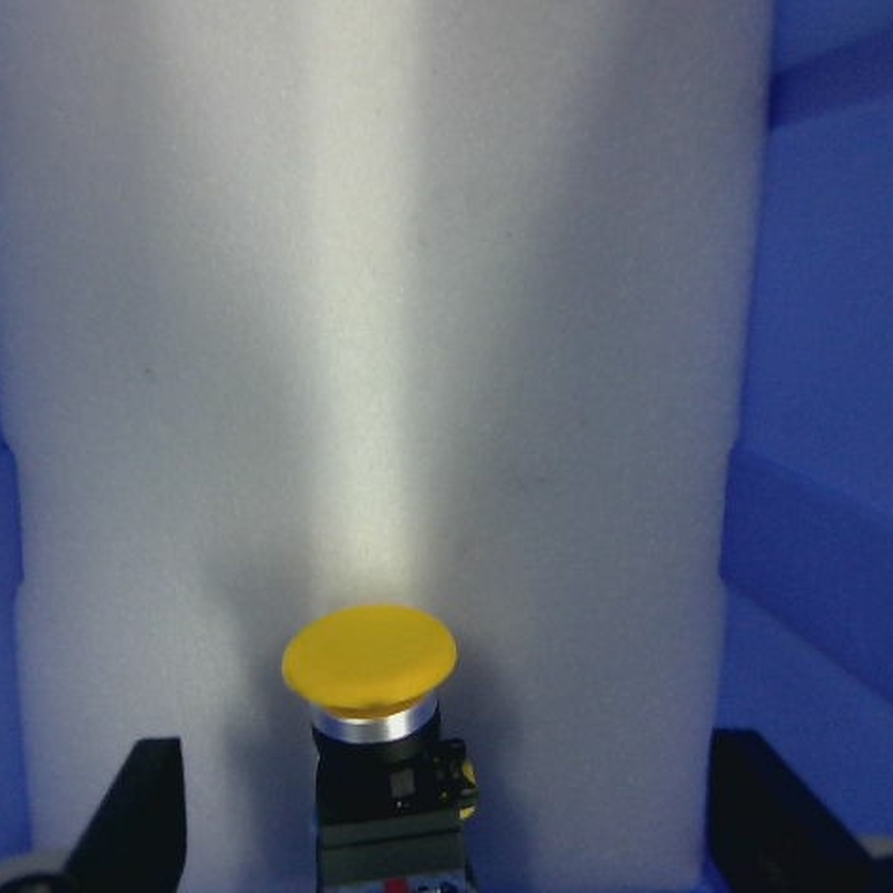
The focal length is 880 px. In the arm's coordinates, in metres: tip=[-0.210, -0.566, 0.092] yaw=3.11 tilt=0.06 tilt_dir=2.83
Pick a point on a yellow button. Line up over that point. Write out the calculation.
Yellow button: pixel (366, 661)
Spot straight below the gripper: (424, 690)
Error right in the image ≈ -0.012 m
Error up in the image ≈ 0.004 m
Image right, in the arm's axes = (cos(yaw), sin(yaw)) = (cos(3.11), sin(3.11)) = (-1.000, 0.032)
Image up, in the arm's axes = (-sin(yaw), cos(yaw)) = (-0.032, -1.000)
Move = error right × image right + error up × image up = -0.012 × (-1.000, 0.032) + 0.004 × (-0.032, -1.000) = (0.012, -0.004) m
Goal = tip + move = (-0.210, -0.566) + (0.012, -0.004) = (-0.198, -0.570) m
Distance to move = √(0.012² + (-0.004)²) = 0.013 m
Already lined up (within 0.02 m)? 0.013 < 0.02, so yes
